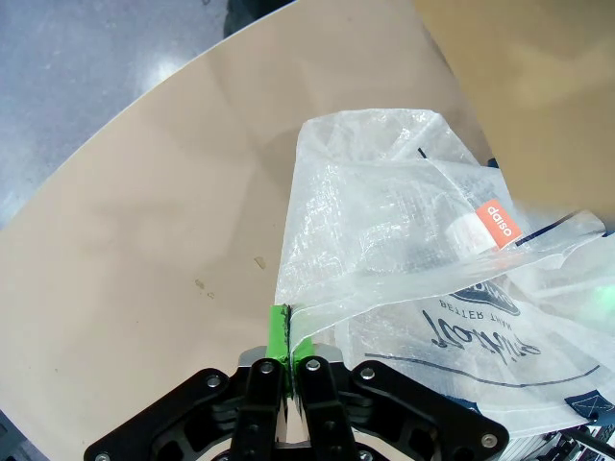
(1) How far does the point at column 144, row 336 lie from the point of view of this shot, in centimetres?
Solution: 29.8 centimetres.
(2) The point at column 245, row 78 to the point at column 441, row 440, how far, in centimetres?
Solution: 31.6 centimetres.
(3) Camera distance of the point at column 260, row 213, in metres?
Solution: 0.315 metres.
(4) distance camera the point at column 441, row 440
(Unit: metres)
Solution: 0.073 metres.
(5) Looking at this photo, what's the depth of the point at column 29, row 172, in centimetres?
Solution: 98.0 centimetres.
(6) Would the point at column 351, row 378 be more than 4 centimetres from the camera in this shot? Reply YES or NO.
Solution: YES.
